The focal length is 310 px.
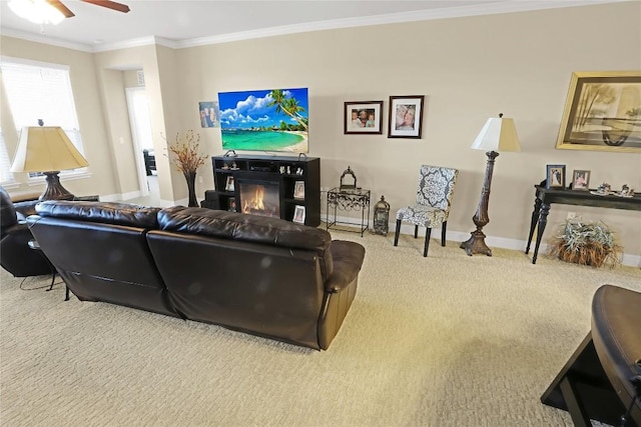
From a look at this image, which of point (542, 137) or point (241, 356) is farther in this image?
point (542, 137)

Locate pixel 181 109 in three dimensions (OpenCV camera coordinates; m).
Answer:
(-2.24, -1.68, 5.05)

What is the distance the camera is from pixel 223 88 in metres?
4.69

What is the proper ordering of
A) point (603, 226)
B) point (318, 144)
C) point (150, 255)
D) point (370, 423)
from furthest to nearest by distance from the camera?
point (318, 144), point (603, 226), point (150, 255), point (370, 423)

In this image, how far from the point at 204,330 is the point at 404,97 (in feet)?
10.5

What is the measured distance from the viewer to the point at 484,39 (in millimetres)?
3270

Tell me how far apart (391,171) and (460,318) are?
6.99ft

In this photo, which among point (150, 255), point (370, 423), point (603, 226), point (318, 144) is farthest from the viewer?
point (318, 144)

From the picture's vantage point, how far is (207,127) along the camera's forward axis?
496 centimetres

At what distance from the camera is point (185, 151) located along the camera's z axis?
484cm

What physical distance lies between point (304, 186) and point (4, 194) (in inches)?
111

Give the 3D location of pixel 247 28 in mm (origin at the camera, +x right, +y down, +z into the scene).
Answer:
(-957, -2442, 4117)

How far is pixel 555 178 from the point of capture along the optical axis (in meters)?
3.14

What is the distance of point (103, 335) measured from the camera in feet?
6.97

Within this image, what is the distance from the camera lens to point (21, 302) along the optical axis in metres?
2.52

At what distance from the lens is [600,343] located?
3.89 ft

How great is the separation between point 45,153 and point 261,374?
236cm

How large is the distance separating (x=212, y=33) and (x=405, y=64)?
2.69 m

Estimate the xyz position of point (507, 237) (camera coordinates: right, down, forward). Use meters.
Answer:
(2.18, 0.28, 3.65)

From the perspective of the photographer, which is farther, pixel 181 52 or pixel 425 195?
pixel 181 52

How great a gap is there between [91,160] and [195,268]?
487 centimetres

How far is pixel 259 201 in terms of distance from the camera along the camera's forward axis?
4.36m

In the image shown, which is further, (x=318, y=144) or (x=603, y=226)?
(x=318, y=144)
